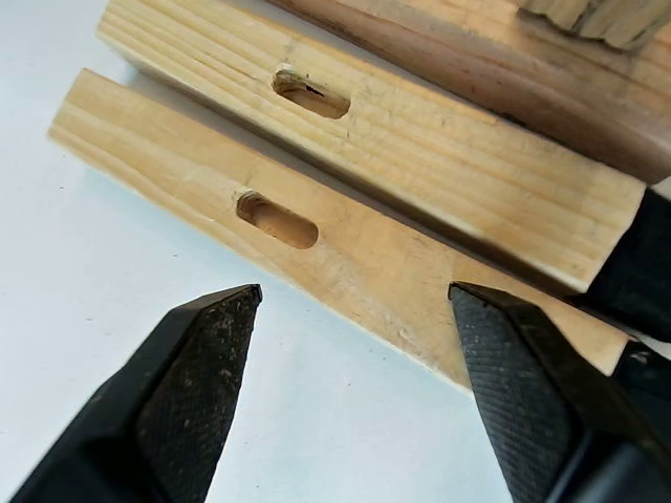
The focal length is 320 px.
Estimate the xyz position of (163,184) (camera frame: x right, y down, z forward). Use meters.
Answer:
(-0.072, -0.034, 0.126)

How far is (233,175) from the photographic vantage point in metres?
0.122

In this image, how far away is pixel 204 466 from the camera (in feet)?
0.220

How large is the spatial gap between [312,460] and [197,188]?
11.0 cm

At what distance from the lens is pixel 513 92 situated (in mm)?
114

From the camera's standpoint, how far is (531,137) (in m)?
0.104

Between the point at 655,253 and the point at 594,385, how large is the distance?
2.90 inches

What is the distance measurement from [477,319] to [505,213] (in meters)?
0.042

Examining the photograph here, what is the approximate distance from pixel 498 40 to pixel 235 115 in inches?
3.91

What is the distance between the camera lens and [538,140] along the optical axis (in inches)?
4.06

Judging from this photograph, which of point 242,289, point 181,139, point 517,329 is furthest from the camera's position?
point 181,139

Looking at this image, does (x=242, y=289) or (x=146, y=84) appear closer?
(x=242, y=289)

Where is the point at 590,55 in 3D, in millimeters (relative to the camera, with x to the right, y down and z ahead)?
(77, -68, 98)

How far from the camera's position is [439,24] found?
11.0cm

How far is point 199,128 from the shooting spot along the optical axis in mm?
126

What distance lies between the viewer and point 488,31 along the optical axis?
0.104 m

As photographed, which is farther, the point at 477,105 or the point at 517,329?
the point at 477,105

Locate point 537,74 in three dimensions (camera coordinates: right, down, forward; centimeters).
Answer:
(6.3, -6.4, 10.3)

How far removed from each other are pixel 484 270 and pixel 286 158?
9.3cm

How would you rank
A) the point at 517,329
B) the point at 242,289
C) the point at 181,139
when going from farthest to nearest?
1. the point at 181,139
2. the point at 242,289
3. the point at 517,329

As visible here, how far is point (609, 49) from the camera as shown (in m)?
0.097

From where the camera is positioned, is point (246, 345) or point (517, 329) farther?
point (246, 345)

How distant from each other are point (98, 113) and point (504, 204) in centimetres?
16.6
